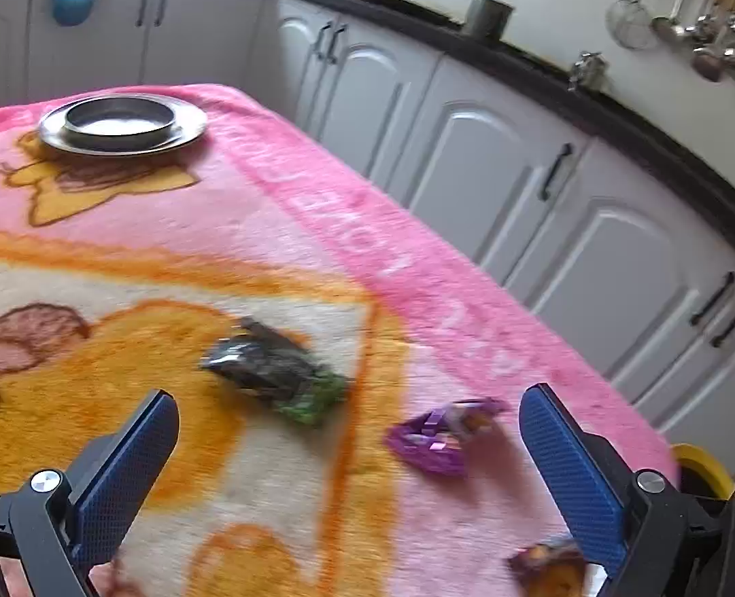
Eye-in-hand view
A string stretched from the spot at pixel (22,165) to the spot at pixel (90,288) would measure 20.2cm.
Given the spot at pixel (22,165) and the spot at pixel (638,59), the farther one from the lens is the spot at pixel (638,59).
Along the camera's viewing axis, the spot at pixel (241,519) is 16.8cm out.
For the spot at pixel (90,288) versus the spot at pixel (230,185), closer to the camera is the spot at pixel (90,288).
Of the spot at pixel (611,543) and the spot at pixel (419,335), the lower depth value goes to the spot at pixel (611,543).
